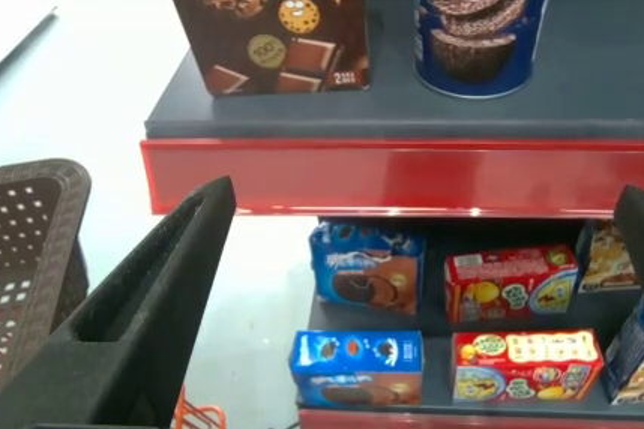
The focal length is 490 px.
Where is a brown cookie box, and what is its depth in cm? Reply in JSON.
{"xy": [270, 3], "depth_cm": 21.7}
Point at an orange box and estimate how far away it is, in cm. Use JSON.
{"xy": [524, 365], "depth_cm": 46.5}
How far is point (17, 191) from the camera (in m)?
0.304
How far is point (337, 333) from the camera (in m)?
0.484
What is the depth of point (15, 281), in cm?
33.3
